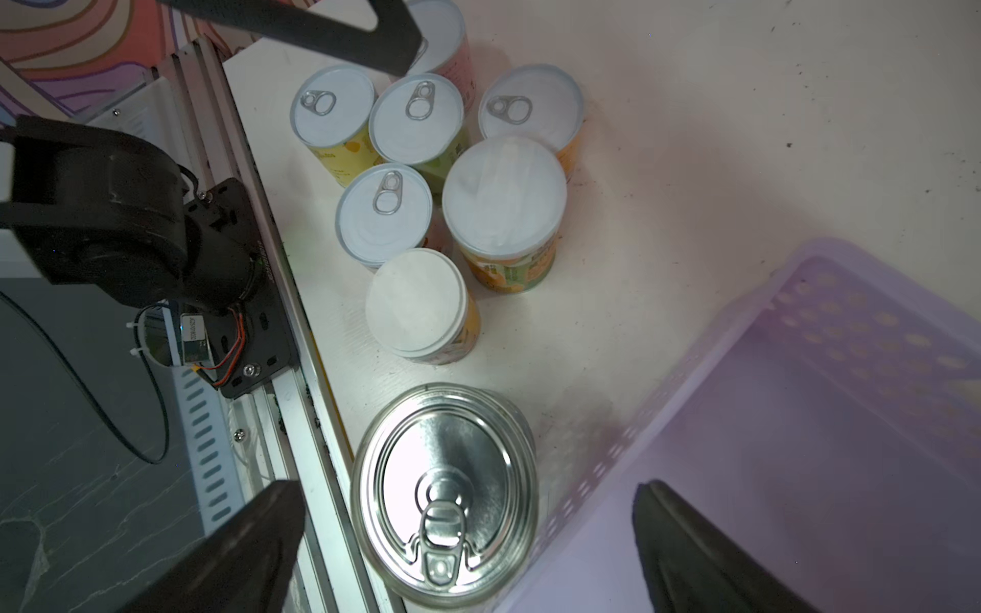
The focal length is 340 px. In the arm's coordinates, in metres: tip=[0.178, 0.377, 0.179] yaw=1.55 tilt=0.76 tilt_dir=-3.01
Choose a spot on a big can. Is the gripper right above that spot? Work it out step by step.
Big can: pixel (445, 494)
Where the gripper would land: (496, 465)
Gap right in the image ≈ -0.025 m
Gap up in the image ≈ -0.013 m
Image right, in the arm's axes = (cos(yaw), sin(yaw)) = (cos(1.55), sin(1.55)) = (0.021, 1.000)
Image up, in the arm's axes = (-sin(yaw), cos(yaw)) = (-1.000, 0.021)
Move = gap right * image right + gap up * image up = -0.025 * (0.021, 1.000) + (-0.013) * (-1.000, 0.021) = (0.012, -0.025) m
Goal = tip + move = (0.178, 0.377) + (0.012, -0.025) = (0.190, 0.352) m
Length of the move = sqrt(0.012^2 + (-0.025)^2) = 0.028 m
Lined up (within 0.02 m)? 0.028 >= 0.02, so no
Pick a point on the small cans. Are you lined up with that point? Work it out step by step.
Small cans: pixel (416, 120)
Where the gripper would land: (496, 465)
Gap right in the image ≈ -0.063 m
Gap up in the image ≈ 0.222 m
Image right, in the arm's axes = (cos(yaw), sin(yaw)) = (cos(1.55), sin(1.55)) = (0.021, 1.000)
Image up, in the arm's axes = (-sin(yaw), cos(yaw)) = (-1.000, 0.021)
Move = gap right * image right + gap up * image up = -0.063 * (0.021, 1.000) + 0.222 * (-1.000, 0.021) = (-0.223, -0.058) m
Goal = tip + move = (0.178, 0.377) + (-0.223, -0.058) = (-0.045, 0.319) m
Length of the move = sqrt((-0.223)^2 + (-0.058)^2) = 0.230 m
Lined up (within 0.02 m)? 0.230 >= 0.02, so no
